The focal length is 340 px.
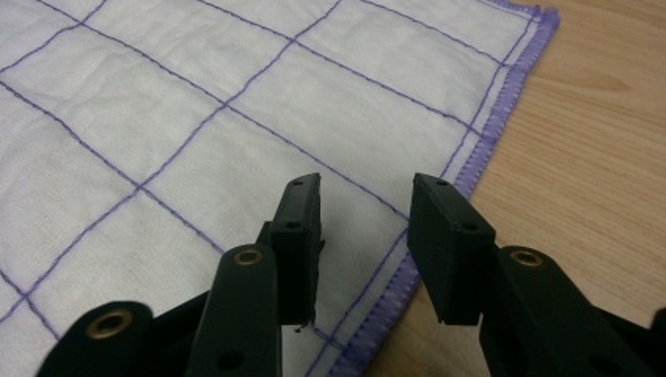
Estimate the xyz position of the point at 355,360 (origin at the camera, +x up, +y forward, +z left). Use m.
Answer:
(-0.048, 0.094, -0.006)

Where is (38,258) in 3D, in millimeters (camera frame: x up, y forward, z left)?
(-23, 109, 95)

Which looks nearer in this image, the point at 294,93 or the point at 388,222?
the point at 388,222

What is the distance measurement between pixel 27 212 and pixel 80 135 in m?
0.034

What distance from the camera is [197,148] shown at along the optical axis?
0.431 ft

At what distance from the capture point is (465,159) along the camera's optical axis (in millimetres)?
127

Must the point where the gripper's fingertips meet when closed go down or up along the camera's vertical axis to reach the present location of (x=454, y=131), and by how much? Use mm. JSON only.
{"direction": "up", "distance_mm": 29}

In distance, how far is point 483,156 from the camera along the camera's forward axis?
0.128m

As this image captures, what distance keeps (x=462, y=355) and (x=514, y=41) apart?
0.464 feet

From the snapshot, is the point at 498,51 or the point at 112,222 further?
the point at 498,51

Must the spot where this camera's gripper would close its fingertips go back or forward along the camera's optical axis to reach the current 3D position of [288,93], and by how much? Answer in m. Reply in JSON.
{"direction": "forward", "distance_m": 0.033}

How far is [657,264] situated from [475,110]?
7.8 centimetres

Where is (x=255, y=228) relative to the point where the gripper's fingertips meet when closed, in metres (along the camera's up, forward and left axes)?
(-0.007, 0.002, 0.035)

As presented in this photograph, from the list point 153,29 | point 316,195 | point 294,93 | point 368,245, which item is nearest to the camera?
point 316,195

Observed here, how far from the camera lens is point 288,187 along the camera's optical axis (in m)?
0.090

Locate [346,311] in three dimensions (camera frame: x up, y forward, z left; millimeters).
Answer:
(-37, 101, -4)

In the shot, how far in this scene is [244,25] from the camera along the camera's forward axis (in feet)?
0.551

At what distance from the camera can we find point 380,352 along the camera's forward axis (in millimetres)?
95

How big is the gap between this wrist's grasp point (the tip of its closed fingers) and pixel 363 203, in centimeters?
0.7

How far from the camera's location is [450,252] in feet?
0.231

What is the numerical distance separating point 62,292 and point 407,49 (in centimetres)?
16.1

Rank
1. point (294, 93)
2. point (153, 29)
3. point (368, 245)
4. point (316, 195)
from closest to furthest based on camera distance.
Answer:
point (316, 195)
point (368, 245)
point (294, 93)
point (153, 29)

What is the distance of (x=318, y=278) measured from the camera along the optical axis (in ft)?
0.335

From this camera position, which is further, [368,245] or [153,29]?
[153,29]

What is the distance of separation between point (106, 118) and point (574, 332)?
164mm

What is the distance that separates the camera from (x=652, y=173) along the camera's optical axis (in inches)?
4.84

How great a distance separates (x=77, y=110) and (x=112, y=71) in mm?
24
